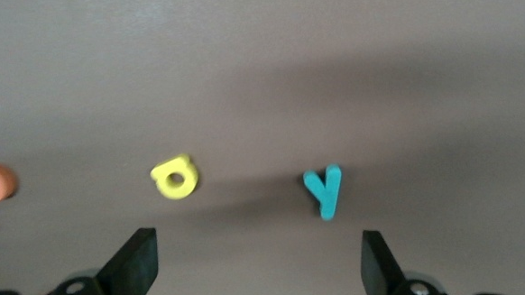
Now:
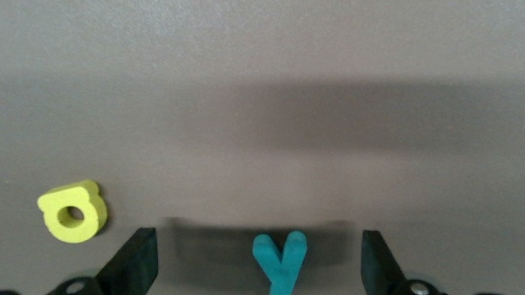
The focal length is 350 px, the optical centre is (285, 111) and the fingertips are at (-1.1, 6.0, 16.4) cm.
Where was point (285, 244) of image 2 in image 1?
[325, 174]
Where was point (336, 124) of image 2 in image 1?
[348, 85]
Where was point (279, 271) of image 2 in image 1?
[324, 194]
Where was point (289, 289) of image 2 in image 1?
[333, 204]
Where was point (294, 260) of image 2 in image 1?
[334, 184]
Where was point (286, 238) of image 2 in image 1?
[325, 170]
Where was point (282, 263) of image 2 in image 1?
[326, 188]
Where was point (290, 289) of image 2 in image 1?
[334, 204]
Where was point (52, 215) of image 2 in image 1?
[162, 181]
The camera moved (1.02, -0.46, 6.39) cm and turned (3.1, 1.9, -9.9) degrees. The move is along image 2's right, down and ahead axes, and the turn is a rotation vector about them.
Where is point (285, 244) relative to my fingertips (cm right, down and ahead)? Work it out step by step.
In image 1: (325, 174)
Lens distortion: small
Without the rotation = (325, 174) rotated by (-3.1, -1.9, 9.9) degrees = (301, 198)
Disparity in y = 198 - 244 = -46 px
Pixels from centre = 198 - 111 = 87 px
Depth = (focal length × move down - pixels from centre × move ahead) / disparity = (350 × (-0.46) - 87 × 6.39) / (-46) = (-161 - 555.93) / (-46) = -716.93 / (-46) = 15.6 cm
Right of the camera = (x - centre x) × depth / focal length = (285 - 285) × 15.6 / 350 = 0.0 cm
Down from the camera = (y - centre y) × depth / focal length = (244 - 111) × 15.6 / 350 = 5.9 cm
Offset = (right, down, depth) - fingertips = (0.0, 5.9, 15.6) - (-1.1, 6.0, 16.4) = (1.1, -0.1, -0.8) cm
Between the fingers? yes
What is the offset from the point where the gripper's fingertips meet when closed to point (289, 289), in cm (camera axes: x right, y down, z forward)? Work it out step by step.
In image 1: (333, 204)
Lens distortion: small
Without the rotation = (333, 204) rotated by (-3.1, -1.9, 9.9) degrees = (303, 230)
Disparity in y = 230 - 289 = -59 px
Pixels from centre = 230 - 111 = 119 px
Depth = (focal length × move down - pixels from centre × move ahead) / disparity = (350 × (-0.46) - 119 × 6.39) / (-59) = (-161 - 760.41) / (-59) = -921.41 / (-59) = 15.6 cm
Right of the camera = (x - centre x) × depth / focal length = (289 - 285) × 15.6 / 350 = 0.2 cm
Down from the camera = (y - centre y) × depth / focal length = (289 - 111) × 15.6 / 350 = 7.9 cm
Offset = (right, down, depth) - fingertips = (0.2, 7.9, 15.6) - (-1.1, 6.0, 16.4) = (1.3, 1.9, -0.8) cm
Between the fingers? no
